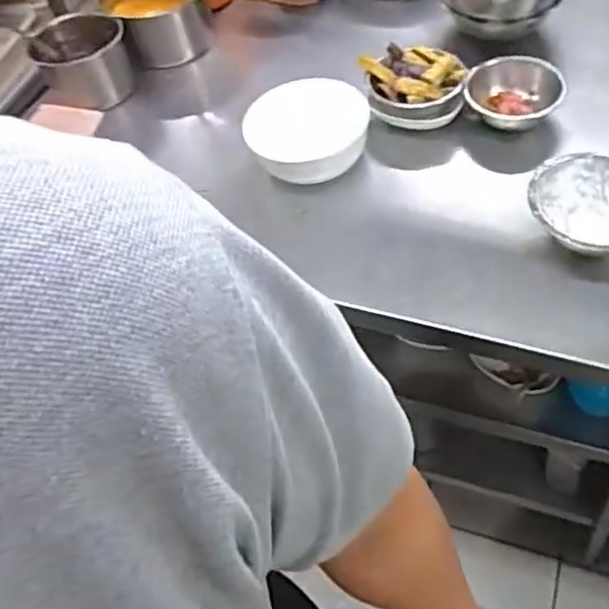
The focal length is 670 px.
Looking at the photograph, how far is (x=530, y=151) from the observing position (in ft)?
3.290

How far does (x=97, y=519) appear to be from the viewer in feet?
0.517

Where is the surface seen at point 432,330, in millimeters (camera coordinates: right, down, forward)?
(161, 31, 831)

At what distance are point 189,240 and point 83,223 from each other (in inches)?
1.09

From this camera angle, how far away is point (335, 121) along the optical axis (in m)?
0.946

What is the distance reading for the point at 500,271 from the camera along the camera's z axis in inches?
34.10

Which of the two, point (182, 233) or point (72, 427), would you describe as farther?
point (182, 233)

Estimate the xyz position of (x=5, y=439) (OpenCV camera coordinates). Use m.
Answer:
(-0.057, 0.025, 0.144)

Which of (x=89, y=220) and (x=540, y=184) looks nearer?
(x=89, y=220)

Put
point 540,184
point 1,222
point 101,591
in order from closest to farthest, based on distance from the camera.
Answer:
1. point 1,222
2. point 101,591
3. point 540,184

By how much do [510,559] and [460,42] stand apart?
108.9 centimetres

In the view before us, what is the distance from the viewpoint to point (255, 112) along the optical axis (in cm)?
97.5

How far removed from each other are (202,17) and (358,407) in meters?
1.214

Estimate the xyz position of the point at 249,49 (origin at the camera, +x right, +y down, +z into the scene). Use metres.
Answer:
(-0.108, -0.506, 1.291)

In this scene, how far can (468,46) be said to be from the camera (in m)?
1.143

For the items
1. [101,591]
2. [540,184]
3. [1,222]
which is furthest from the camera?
[540,184]

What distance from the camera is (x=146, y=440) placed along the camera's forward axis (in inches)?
6.19

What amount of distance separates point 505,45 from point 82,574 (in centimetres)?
114.7

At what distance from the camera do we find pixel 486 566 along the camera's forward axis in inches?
58.90

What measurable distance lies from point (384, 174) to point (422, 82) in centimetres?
16.2

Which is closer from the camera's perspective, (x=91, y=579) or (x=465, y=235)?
(x=91, y=579)

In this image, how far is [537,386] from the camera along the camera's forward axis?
41.21 inches

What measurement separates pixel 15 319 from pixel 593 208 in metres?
0.859
